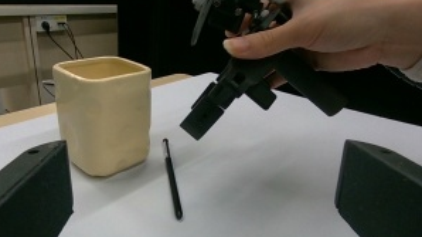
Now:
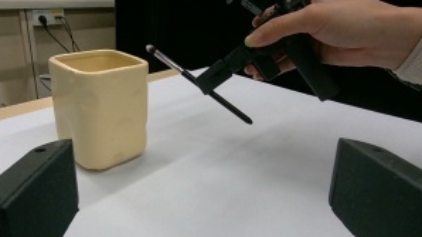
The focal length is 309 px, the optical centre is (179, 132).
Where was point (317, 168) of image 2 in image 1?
[322, 174]
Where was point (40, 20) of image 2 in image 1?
[43, 26]
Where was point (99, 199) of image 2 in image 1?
[102, 206]
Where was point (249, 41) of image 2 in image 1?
moved
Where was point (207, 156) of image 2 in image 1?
[210, 162]
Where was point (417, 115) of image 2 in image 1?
[420, 120]
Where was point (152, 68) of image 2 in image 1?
[154, 74]
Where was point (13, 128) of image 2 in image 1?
[16, 134]
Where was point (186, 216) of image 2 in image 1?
[190, 223]
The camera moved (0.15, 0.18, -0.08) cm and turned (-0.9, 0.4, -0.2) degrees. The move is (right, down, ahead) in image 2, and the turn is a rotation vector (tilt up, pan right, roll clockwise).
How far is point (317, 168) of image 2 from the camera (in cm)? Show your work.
Same point in image 1: (322, 174)
Lens distortion: small
With the camera's turn undone = (322, 174) rotated by (0.9, -0.4, 0.2) degrees = (319, 169)
Disparity in x = 319 - 317 = 2 px, too small to triangulate
Depth ≈ 36.9 cm
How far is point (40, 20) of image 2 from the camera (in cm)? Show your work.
Same point in image 1: (43, 26)
Lens distortion: small
With the camera's turn undone = (43, 26) rotated by (0.9, -0.4, 0.2) degrees = (40, 20)
Disparity in x = 40 - 40 = 0 px, too small to triangulate
Depth ≈ 156.2 cm
